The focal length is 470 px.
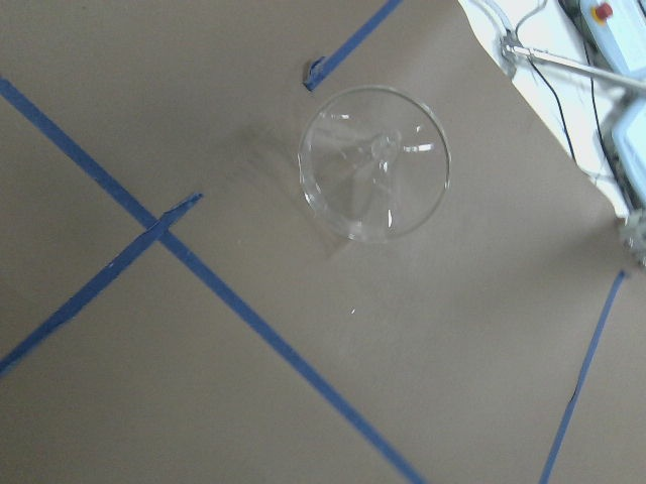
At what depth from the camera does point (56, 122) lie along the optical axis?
0.304 m

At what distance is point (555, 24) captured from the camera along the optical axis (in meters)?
0.811

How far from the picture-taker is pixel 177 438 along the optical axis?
29.5cm

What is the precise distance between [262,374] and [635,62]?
0.906 meters

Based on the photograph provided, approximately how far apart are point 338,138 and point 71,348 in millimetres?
258

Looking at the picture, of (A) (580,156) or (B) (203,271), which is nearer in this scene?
(B) (203,271)

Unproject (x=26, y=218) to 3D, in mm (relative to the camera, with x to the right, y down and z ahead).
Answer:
(-180, -16, 284)

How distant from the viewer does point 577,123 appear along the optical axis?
777mm

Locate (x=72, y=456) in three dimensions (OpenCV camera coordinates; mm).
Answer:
(-144, 121, 267)

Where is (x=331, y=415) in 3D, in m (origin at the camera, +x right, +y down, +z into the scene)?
(0.006, 0.127, 0.347)

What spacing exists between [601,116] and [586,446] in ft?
1.933

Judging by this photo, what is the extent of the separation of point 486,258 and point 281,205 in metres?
0.218

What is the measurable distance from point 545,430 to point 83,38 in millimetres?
510

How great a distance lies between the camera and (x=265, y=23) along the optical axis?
1.307 feet

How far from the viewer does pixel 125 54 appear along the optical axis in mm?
335

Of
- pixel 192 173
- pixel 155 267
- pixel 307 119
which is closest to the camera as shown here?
pixel 155 267

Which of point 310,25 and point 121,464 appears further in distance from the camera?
point 310,25

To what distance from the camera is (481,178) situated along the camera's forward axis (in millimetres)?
481

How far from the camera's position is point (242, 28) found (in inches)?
15.20

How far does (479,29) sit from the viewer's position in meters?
0.711

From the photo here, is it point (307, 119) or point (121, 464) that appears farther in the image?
point (307, 119)

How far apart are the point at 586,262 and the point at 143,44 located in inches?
19.67

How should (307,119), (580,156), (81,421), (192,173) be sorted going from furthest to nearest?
(580,156), (307,119), (192,173), (81,421)
